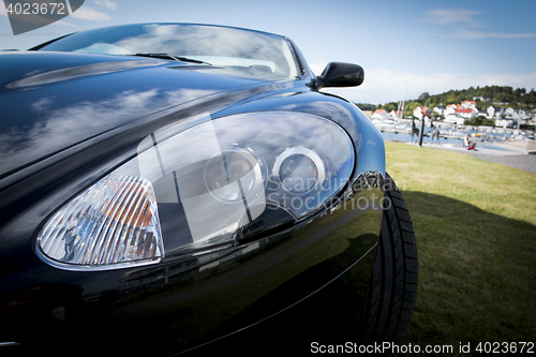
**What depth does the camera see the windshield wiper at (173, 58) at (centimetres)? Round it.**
123 centimetres.

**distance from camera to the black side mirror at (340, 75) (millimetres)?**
1363 millimetres.

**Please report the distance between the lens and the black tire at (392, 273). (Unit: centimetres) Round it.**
100 centimetres.

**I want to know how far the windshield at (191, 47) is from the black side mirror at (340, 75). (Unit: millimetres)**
608 millimetres.

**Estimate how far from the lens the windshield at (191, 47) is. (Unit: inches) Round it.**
56 inches.

